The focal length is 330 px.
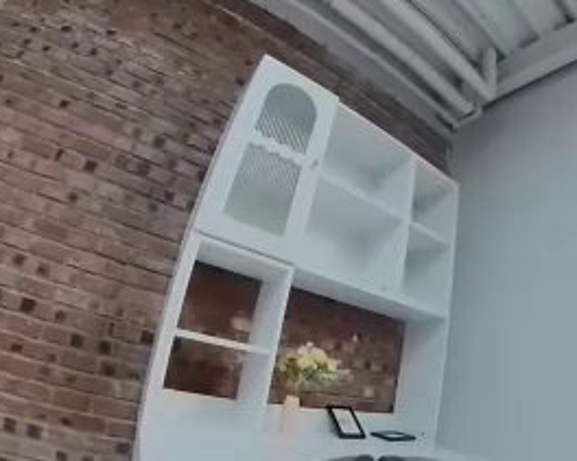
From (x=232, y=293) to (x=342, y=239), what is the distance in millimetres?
475

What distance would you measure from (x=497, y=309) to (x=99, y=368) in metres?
1.545

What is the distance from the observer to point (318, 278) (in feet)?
3.298

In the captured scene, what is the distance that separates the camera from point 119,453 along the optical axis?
0.851m

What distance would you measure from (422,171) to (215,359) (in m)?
1.098

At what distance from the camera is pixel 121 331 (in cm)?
97.1

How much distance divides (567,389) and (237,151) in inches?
54.38

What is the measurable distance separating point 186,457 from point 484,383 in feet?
4.005

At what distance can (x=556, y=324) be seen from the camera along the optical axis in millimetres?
969

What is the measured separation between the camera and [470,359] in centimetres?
126.0

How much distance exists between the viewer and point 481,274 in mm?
1403

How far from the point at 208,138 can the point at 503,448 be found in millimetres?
1677

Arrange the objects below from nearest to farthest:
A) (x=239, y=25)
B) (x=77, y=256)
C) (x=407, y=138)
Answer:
(x=77, y=256), (x=239, y=25), (x=407, y=138)

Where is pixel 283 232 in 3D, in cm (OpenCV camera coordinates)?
(-1.6, 0.6, 93.8)

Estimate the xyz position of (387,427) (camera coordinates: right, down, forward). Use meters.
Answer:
(0.375, 0.794, 1.135)

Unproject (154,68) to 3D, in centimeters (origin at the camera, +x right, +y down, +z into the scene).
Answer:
(-52.0, -61.2, 123.3)

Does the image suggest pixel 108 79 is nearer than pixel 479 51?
Yes

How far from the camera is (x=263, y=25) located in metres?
1.527

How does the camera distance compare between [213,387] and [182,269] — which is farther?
[213,387]

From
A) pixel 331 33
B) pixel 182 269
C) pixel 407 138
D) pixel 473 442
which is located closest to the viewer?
pixel 182 269

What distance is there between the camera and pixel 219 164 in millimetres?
909

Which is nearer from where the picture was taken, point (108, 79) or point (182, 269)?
point (182, 269)

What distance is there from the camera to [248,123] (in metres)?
0.979
